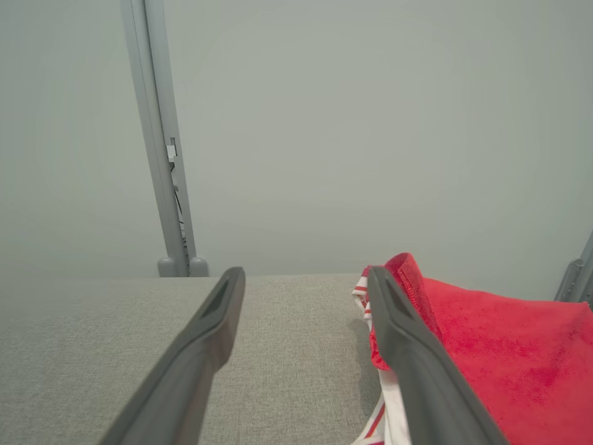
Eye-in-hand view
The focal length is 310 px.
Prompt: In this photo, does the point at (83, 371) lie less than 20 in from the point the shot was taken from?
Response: yes

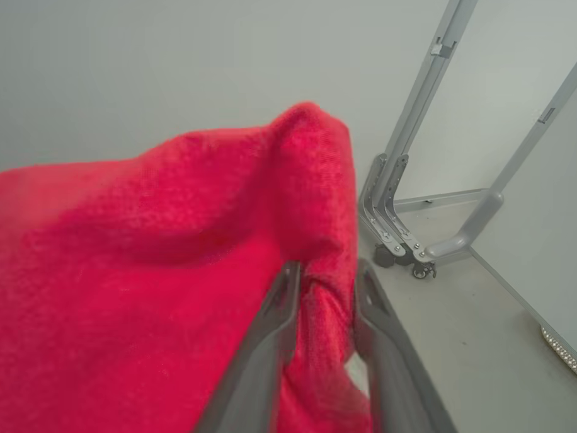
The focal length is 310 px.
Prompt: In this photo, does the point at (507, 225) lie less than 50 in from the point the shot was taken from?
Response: yes

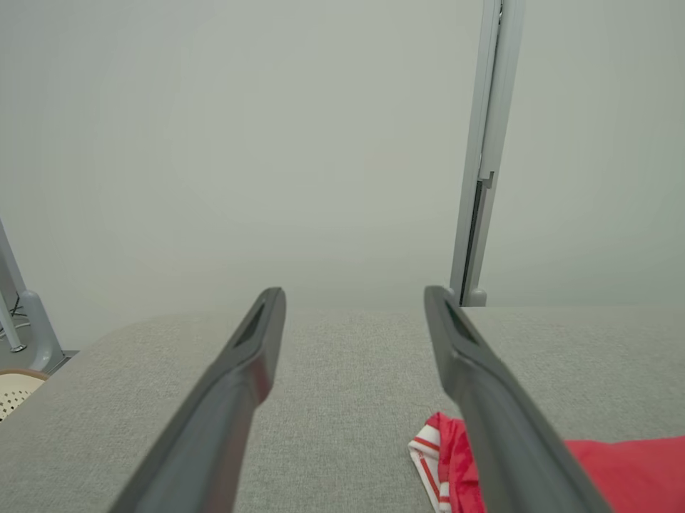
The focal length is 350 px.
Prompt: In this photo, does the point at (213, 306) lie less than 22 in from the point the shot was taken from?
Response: no

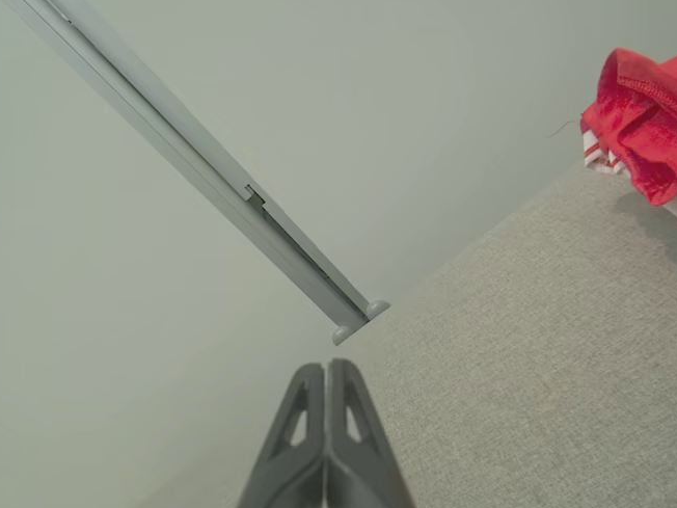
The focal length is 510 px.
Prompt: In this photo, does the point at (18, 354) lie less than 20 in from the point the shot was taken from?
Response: no

